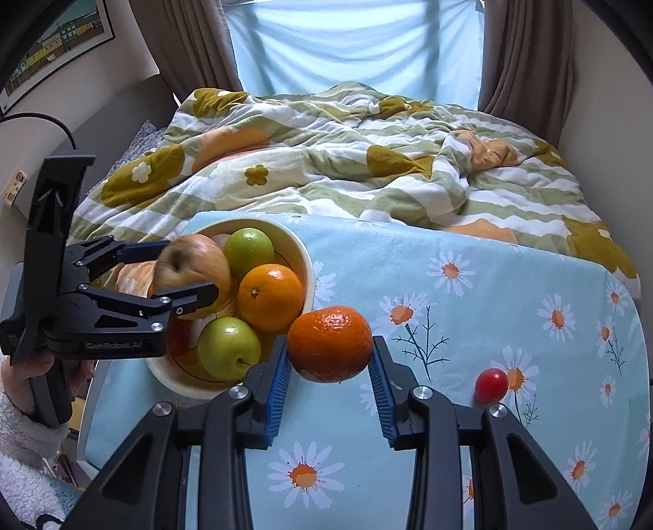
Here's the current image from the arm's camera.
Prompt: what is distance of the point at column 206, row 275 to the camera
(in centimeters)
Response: About 18.4 cm.

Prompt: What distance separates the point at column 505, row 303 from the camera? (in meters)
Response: 0.219 m.

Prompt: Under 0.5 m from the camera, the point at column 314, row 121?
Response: nope

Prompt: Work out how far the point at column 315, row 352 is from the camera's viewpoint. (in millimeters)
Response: That's 97 mm.

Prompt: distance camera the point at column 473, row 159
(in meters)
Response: About 0.609 m.

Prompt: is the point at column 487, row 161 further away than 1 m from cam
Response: nope

